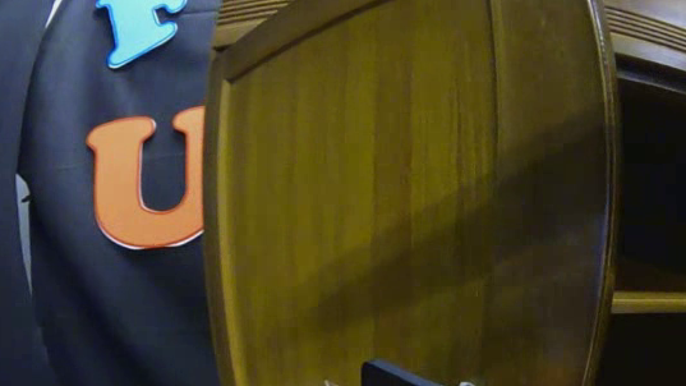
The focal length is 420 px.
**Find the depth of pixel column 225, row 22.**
about 284 mm

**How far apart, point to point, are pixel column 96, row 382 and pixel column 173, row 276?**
about 346 mm

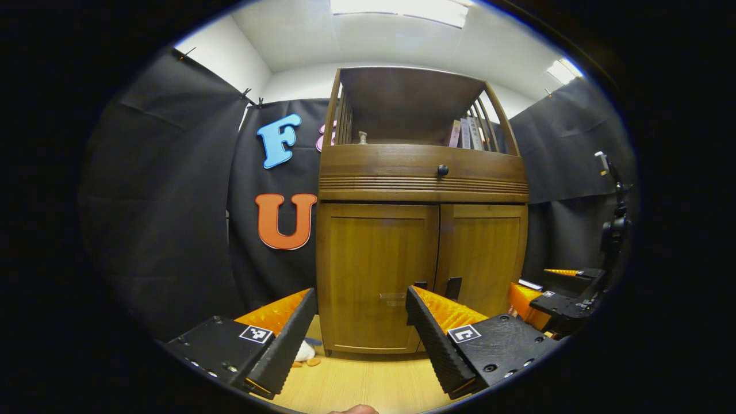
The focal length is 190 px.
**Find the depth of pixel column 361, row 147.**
about 385 mm

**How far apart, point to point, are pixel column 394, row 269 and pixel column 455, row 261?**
about 137 mm

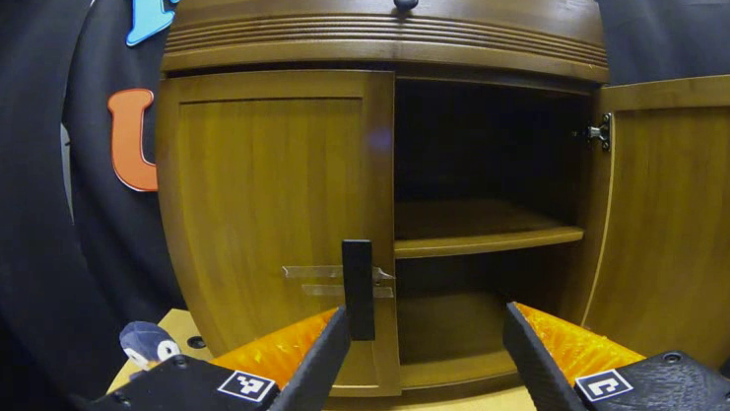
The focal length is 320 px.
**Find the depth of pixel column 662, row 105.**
about 182 mm

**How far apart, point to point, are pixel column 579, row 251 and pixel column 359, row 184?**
about 307 mm

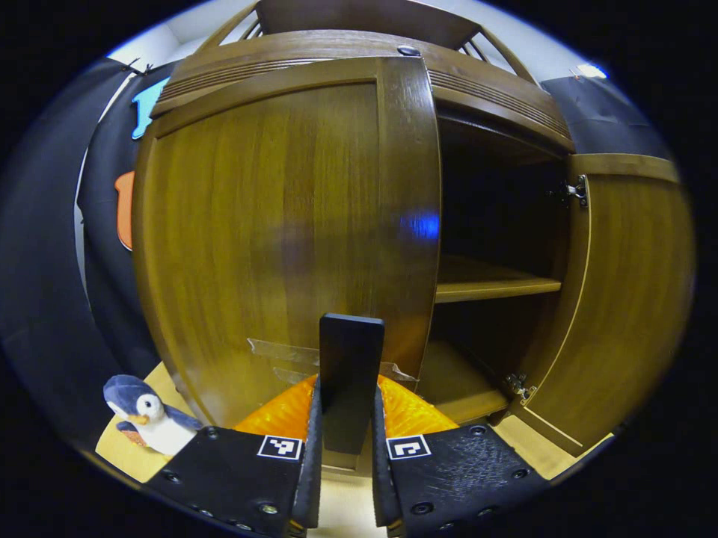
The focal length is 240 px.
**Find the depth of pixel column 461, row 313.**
about 566 mm

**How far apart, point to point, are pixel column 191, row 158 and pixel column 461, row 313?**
about 625 mm

